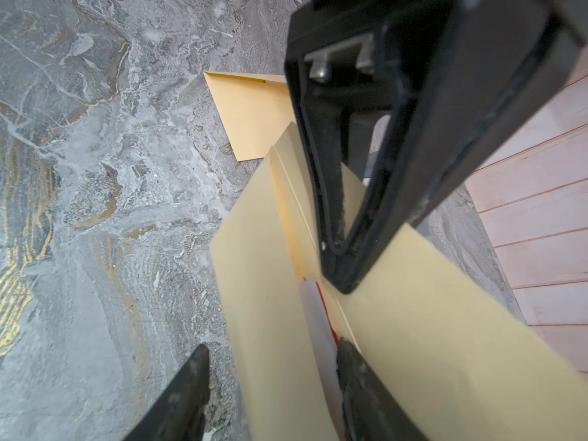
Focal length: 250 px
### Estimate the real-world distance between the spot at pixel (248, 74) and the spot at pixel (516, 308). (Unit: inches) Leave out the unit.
22.5

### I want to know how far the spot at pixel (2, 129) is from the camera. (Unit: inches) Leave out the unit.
6.4

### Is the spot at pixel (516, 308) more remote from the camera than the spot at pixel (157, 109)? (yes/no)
Yes

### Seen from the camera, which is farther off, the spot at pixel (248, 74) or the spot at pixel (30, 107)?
spot at pixel (248, 74)

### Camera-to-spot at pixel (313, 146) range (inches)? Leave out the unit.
3.6

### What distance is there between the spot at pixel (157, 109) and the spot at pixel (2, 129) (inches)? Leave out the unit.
4.4

